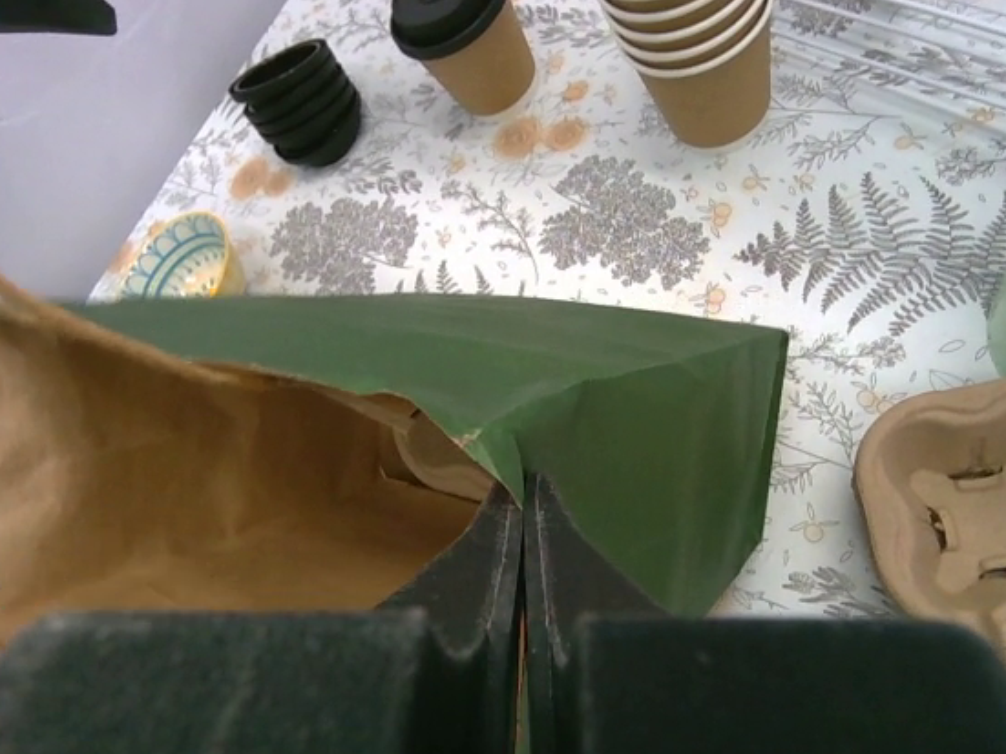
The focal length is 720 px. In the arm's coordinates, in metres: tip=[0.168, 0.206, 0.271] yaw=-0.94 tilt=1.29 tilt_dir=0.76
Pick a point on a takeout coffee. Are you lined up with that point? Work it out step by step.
Takeout coffee: pixel (455, 24)
Spot straight below the gripper: (525, 490)
Offset right in the picture ≈ -0.125 m
Offset up in the picture ≈ 0.364 m
Picture right, in the arm's axes = (cos(yaw), sin(yaw)) = (cos(-0.94), sin(-0.94)) = (0.590, -0.808)
Picture up, in the arm's axes = (-sin(yaw), cos(yaw)) = (0.808, 0.590)
Move = offset right × picture right + offset up × picture up = -0.125 × (0.590, -0.808) + 0.364 × (0.808, 0.590) = (0.220, 0.316) m
Goal = tip + move = (0.168, 0.206) + (0.220, 0.316) = (0.388, 0.522) m
Distance to move = √(0.220² + 0.316²) = 0.385 m
Lined up (within 0.02 m)? 0.385 ≥ 0.02, so no
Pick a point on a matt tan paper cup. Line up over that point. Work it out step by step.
Matt tan paper cup: pixel (711, 103)
Spot straight below the gripper: (525, 490)
Offset right in the picture ≈ 0.023 m
Offset up in the picture ≈ 0.276 m
Picture right, in the arm's axes = (cos(yaw), sin(yaw)) = (cos(-0.94), sin(-0.94)) = (0.590, -0.808)
Picture up, in the arm's axes = (-sin(yaw), cos(yaw)) = (0.808, 0.590)
Move = offset right × picture right + offset up × picture up = 0.023 × (0.590, -0.808) + 0.276 × (0.808, 0.590) = (0.237, 0.144) m
Goal = tip + move = (0.168, 0.206) + (0.237, 0.144) = (0.405, 0.350) m
Distance to move = √(0.237² + 0.144²) = 0.277 m
Lined up to begin with (within 0.02 m)? 0.277 ≥ 0.02, so no
